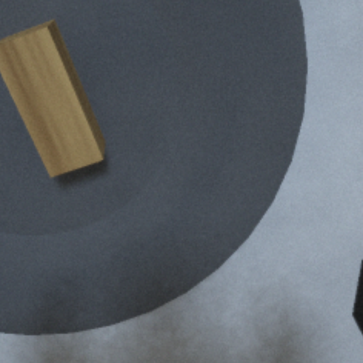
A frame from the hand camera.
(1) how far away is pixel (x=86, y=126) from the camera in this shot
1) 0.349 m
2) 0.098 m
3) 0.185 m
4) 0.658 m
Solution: 3
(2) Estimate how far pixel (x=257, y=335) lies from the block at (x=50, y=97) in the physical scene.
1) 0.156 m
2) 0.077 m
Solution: 1
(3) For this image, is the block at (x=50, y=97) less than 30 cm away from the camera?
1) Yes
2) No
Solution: 1
